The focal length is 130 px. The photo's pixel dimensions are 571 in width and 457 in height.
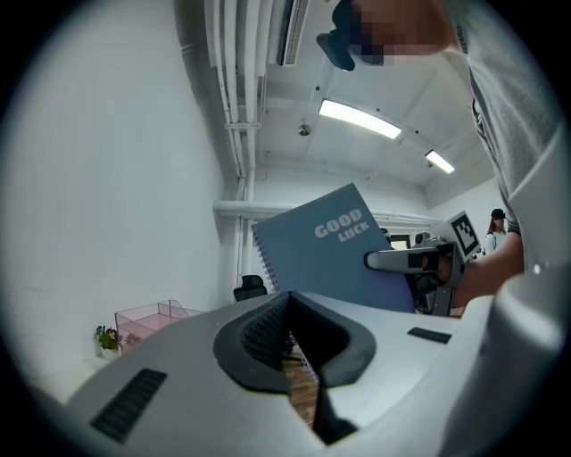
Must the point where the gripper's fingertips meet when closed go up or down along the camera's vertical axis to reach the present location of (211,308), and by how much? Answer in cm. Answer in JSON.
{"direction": "down", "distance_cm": 101.6}

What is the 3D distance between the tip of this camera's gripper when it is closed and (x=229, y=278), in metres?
2.035

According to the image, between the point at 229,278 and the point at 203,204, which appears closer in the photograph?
the point at 203,204

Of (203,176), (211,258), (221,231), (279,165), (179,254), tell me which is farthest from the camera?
(279,165)

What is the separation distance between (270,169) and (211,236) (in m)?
1.497

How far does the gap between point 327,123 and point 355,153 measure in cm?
82.4

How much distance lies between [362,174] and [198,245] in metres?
3.170

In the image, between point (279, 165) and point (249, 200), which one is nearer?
point (249, 200)

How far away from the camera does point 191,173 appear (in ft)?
3.157

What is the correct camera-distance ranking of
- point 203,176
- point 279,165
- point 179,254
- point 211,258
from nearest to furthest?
point 179,254, point 203,176, point 211,258, point 279,165

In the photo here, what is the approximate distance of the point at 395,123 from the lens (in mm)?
1177

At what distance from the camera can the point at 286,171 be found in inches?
91.14

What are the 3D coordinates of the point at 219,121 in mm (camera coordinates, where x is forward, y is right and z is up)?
(1273, -795, 1230)

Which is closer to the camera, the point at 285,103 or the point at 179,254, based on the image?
the point at 179,254

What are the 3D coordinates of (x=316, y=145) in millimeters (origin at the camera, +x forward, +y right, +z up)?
(2092, 523, 1361)

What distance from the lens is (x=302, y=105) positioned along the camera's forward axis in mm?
1477

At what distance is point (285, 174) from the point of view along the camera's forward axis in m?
2.298

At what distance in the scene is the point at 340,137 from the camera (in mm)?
1893

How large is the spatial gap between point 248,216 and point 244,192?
0.404 m

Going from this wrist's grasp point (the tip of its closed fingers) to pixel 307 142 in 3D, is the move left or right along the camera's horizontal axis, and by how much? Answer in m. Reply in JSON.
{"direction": "right", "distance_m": 0.351}

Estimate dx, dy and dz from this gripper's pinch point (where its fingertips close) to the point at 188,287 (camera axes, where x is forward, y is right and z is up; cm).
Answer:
(90.2, -89.9, -52.5)

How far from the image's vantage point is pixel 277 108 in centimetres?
152.3

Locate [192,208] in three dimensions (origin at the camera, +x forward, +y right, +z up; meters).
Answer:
(1.064, -0.841, 0.149)

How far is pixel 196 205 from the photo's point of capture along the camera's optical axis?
1142mm

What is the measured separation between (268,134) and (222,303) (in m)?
2.696

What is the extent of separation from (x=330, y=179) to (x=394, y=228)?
1725 millimetres

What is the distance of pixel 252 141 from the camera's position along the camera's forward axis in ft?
4.892
